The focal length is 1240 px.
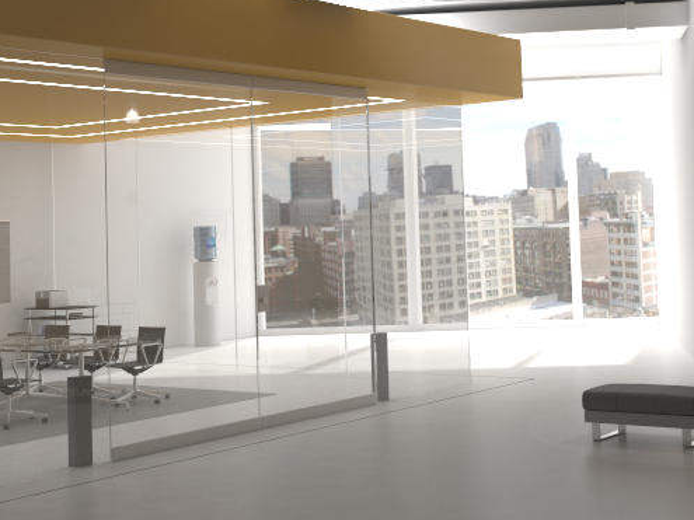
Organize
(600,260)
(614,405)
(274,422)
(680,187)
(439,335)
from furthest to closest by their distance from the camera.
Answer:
(600,260) > (680,187) > (439,335) > (274,422) > (614,405)

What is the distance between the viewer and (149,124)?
10769 mm

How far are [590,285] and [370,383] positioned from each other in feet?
30.8

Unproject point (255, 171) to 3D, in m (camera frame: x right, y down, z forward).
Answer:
(-0.85, -0.83, 11.75)

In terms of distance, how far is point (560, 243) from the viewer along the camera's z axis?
21539 mm

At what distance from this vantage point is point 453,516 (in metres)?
7.87

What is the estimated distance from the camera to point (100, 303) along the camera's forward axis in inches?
408

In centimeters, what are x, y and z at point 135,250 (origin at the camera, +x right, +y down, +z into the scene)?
(-176, -9, 1065)

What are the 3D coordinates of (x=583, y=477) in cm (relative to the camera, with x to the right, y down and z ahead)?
(168, 153, 882)

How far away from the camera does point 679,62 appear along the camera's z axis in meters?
15.7

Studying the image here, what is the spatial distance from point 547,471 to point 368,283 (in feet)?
14.1

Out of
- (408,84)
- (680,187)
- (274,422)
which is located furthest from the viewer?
(680,187)

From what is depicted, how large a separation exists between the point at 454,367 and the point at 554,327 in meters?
7.77

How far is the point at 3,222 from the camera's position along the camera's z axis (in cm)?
968

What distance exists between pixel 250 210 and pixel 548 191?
10834 mm

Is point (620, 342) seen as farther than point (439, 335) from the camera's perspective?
Yes

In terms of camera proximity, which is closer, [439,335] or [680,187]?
[439,335]

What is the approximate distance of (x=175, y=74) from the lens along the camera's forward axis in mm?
10984

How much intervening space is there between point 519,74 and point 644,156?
7.54 metres

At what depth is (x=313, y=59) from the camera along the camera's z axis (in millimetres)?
11618

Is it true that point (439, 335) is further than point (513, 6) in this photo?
No

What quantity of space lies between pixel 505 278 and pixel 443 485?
43.1ft

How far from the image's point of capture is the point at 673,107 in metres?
16.8
